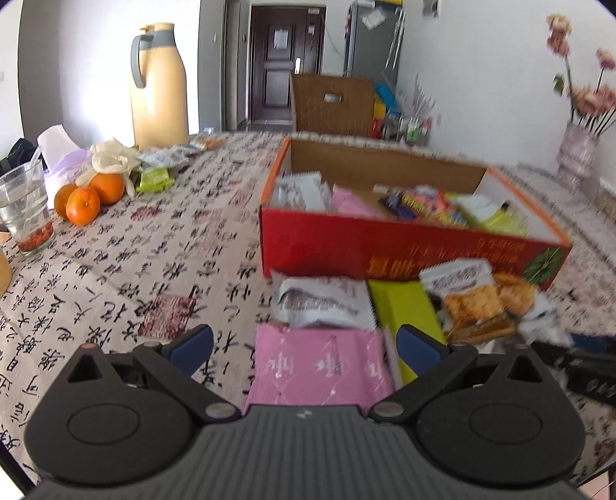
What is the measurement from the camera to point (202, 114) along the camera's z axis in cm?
251.7

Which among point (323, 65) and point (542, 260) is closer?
point (542, 260)

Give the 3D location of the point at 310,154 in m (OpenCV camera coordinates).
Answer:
(0.007, -0.146, 0.398)

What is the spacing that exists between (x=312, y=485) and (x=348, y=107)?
1.326 metres

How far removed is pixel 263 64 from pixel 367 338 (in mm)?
4882

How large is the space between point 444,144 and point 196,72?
2.218 meters

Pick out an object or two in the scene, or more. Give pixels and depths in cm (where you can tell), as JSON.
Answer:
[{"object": "glass", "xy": [25, 207]}, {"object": "red cardboard box", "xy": [385, 245], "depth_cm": 21.9}, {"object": "green box", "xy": [408, 311], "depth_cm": 19.6}, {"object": "white packet", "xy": [323, 304], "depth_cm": 19.7}, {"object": "yellow thermos", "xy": [157, 88], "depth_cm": 48.0}, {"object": "pink packet", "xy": [319, 369], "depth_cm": 15.7}]

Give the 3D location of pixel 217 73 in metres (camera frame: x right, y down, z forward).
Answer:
(-1.003, -2.090, 2.702)

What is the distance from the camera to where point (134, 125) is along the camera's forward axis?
527 millimetres

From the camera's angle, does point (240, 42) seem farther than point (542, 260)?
Yes

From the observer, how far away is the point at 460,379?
0.073 metres

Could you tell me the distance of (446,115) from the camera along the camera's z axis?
1623mm

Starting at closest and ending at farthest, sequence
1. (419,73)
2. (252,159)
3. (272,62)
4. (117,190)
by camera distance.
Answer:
1. (117,190)
2. (252,159)
3. (419,73)
4. (272,62)

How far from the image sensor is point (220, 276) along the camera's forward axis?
246 mm

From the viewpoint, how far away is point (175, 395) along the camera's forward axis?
62 millimetres

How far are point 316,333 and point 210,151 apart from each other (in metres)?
0.502

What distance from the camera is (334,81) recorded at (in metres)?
1.103

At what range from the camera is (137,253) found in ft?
0.867
